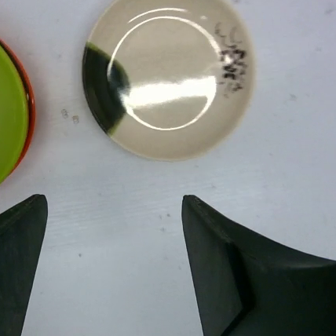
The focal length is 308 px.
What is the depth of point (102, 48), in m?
0.266
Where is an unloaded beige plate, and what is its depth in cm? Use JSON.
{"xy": [169, 69], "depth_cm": 28.0}
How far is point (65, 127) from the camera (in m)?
0.282
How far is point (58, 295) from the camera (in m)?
0.311
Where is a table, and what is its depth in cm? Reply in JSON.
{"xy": [312, 172], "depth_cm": 30.7}
